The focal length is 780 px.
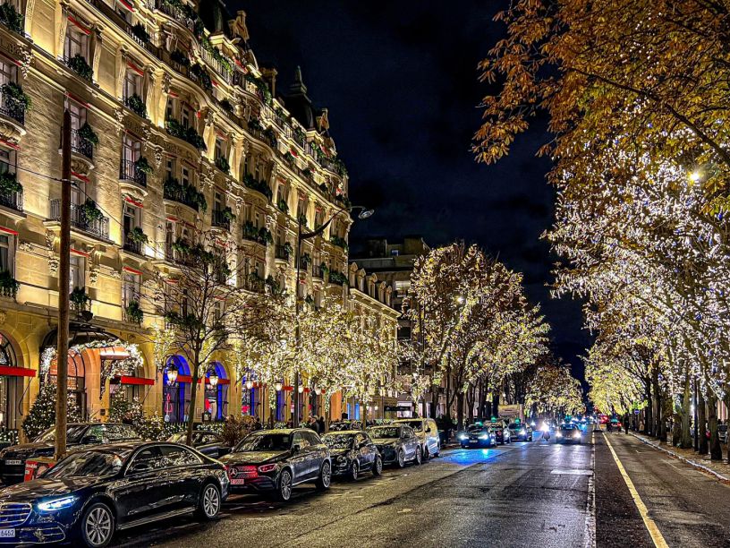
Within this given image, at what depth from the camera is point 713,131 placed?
1390cm

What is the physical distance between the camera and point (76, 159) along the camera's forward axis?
32818mm

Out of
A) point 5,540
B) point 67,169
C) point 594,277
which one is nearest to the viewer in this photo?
point 5,540

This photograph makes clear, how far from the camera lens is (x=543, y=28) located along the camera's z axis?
39.9ft

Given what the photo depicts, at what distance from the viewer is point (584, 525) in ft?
45.4

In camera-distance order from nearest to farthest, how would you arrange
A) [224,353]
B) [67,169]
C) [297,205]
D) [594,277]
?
[67,169], [594,277], [224,353], [297,205]

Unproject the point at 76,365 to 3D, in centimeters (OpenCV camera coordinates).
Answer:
(-1258, 400, 3382)

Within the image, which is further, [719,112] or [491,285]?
[491,285]

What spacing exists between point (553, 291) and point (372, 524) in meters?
13.3

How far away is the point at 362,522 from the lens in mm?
14187

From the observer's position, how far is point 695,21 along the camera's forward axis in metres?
11.4

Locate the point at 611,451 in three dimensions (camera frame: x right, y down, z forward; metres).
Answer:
(13.32, 9.60, 42.06)

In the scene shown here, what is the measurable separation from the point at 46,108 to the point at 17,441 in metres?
13.9

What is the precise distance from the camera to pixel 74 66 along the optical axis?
33005 mm

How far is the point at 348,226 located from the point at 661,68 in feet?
201

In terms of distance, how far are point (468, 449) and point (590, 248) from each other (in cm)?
2385

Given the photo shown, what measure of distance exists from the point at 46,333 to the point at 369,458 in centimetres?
1430

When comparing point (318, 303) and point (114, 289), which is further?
point (318, 303)

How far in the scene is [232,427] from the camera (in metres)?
32.4

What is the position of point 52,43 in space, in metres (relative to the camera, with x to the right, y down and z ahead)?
(-12.88, -9.49, 31.94)

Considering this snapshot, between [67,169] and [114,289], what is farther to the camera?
[114,289]

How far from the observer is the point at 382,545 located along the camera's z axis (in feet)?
38.3

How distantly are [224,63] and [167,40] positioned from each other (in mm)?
7041
